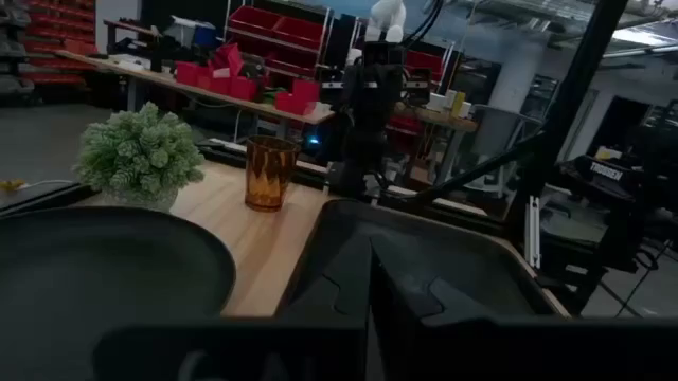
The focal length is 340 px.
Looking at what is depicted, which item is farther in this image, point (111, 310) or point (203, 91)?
point (203, 91)

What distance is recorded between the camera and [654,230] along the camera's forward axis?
702 mm

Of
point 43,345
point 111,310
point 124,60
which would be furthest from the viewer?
point 124,60

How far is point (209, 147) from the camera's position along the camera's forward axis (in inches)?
33.33

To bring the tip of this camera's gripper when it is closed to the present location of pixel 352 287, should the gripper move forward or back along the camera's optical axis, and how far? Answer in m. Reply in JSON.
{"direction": "back", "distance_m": 0.040}

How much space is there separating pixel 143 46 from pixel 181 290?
3.748m

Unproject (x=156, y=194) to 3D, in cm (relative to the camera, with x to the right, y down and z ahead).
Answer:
(-23.9, 0.1, 44.1)

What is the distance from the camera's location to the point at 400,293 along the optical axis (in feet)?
0.237

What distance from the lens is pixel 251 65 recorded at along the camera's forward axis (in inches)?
101.93

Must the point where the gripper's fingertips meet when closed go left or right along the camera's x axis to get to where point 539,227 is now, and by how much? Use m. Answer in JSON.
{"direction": "right", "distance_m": 0.390}

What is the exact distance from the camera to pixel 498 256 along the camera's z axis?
0.648 metres

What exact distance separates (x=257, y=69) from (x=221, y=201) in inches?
87.79

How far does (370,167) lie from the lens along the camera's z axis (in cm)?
73.7

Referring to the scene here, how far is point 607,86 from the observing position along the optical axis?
4.097 meters

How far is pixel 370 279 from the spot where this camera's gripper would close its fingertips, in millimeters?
28

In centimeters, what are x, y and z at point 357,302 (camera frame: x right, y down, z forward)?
(0.3, 2.0, 6.4)

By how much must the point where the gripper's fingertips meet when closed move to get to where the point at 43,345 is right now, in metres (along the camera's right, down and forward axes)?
(-0.240, 0.099, 0.153)

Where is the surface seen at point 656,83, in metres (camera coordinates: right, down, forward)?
(3.668, -1.290, 3.955)

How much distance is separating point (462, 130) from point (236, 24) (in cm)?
349.0

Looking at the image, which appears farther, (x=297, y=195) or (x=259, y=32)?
(x=259, y=32)

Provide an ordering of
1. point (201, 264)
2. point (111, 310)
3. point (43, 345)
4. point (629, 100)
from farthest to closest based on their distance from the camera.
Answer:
point (629, 100), point (201, 264), point (111, 310), point (43, 345)

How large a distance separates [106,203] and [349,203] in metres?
0.406

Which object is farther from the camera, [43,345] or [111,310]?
[111,310]

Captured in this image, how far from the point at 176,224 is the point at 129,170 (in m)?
0.085

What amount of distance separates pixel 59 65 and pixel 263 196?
488.5 cm

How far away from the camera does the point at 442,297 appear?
0.066 m

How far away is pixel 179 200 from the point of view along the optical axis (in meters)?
0.563
